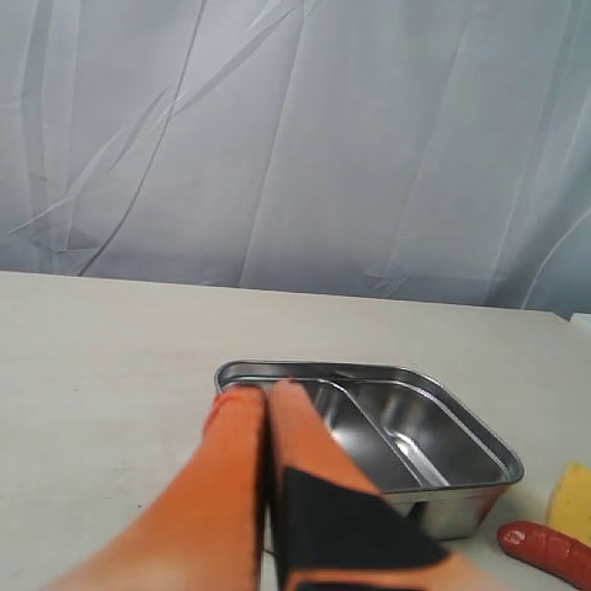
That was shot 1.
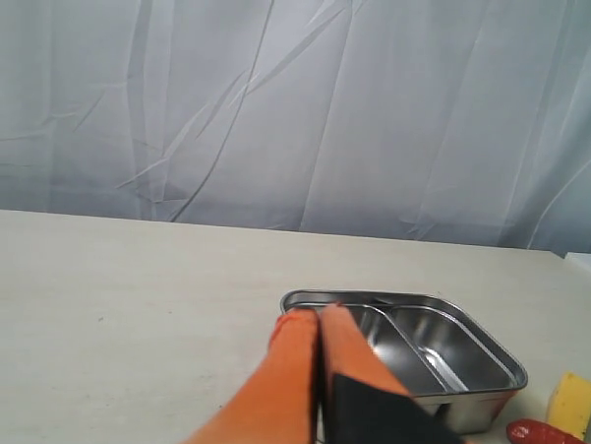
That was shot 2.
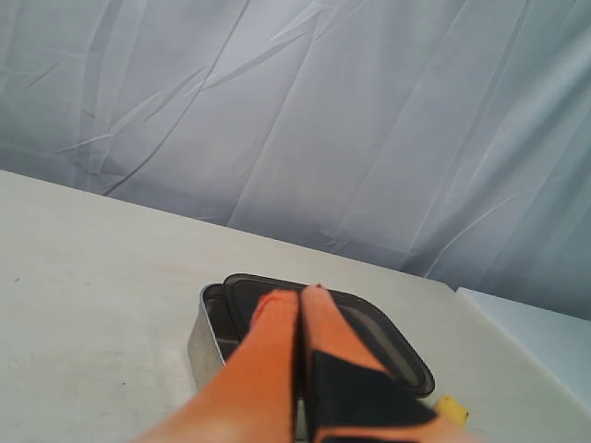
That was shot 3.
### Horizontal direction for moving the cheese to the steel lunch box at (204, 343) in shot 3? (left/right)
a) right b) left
b

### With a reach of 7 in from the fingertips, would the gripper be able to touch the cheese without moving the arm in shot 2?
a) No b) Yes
a

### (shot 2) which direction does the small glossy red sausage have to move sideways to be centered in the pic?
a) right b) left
b

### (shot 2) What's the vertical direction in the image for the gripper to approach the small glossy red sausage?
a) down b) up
a

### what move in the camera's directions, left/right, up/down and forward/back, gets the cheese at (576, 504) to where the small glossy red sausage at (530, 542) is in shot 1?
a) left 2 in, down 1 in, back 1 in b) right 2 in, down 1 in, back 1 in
a

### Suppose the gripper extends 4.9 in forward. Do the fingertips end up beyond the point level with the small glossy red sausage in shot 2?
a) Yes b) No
b

